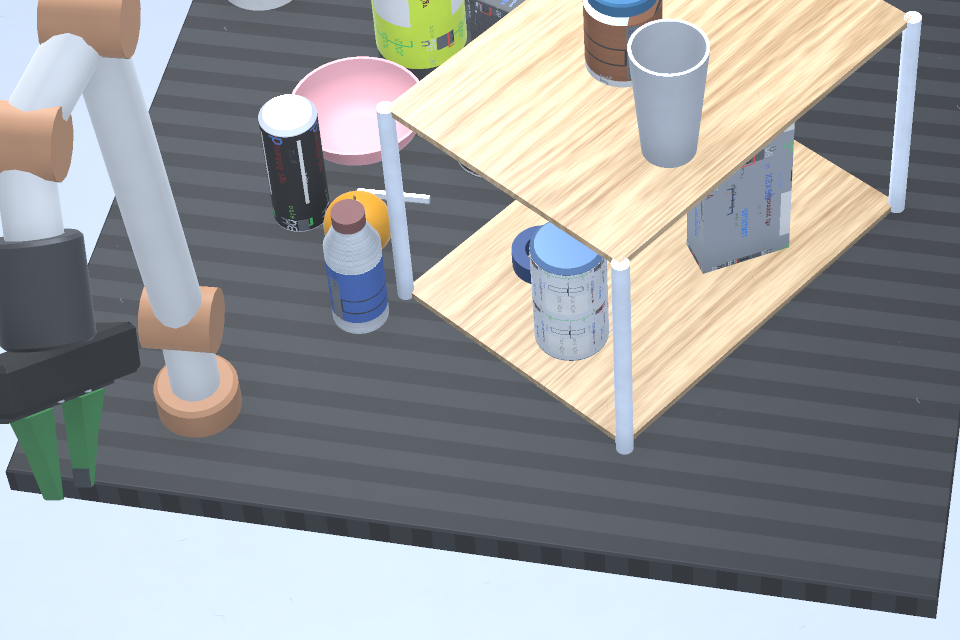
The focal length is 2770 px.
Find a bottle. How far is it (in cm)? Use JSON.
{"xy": [355, 270], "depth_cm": 241.5}
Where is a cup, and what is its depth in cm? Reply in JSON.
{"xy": [668, 88], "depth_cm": 218.2}
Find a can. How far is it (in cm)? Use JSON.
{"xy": [294, 162], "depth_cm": 248.9}
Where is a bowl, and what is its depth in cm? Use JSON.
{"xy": [354, 106], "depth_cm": 265.8}
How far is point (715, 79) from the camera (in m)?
2.327
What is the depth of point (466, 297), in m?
2.492
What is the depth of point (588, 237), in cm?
221.9
